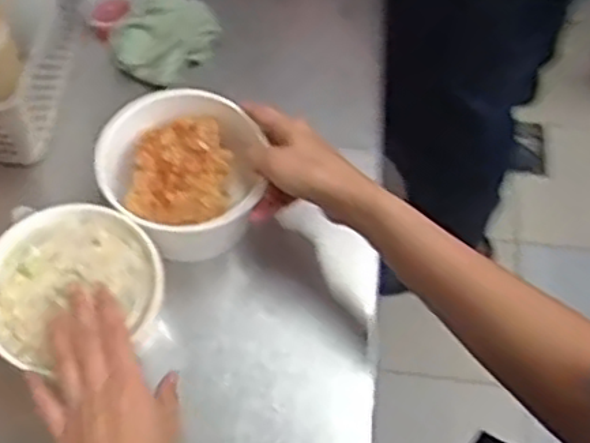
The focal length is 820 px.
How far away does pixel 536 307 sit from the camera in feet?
1.802

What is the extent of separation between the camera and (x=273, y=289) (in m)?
0.708

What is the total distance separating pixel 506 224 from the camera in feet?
5.875

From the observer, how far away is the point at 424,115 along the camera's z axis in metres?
1.216

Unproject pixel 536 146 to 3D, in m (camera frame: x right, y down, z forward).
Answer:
(0.528, -0.166, 1.851)

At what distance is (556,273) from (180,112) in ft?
4.075

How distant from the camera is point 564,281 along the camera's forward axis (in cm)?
175.2

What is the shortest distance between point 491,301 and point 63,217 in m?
0.323

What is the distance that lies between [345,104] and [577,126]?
1202 millimetres

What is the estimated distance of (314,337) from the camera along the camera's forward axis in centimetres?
67.7

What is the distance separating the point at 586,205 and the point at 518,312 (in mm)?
1353

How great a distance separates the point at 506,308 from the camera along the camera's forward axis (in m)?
0.557

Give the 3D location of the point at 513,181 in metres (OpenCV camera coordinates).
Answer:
(0.468, -0.087, 1.818)

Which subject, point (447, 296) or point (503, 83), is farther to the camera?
point (503, 83)

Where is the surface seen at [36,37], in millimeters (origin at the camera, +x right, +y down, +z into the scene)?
(-232, -165, 713)

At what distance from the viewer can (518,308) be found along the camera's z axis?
1.816ft

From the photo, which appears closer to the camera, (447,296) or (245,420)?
(447,296)

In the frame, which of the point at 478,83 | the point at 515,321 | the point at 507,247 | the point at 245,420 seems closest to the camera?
the point at 515,321

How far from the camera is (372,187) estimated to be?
23.53 inches

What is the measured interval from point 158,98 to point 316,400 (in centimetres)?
27.9

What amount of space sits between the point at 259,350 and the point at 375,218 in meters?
0.159

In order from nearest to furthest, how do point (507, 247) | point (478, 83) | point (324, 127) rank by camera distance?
1. point (324, 127)
2. point (478, 83)
3. point (507, 247)

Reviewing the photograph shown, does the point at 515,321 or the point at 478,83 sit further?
the point at 478,83
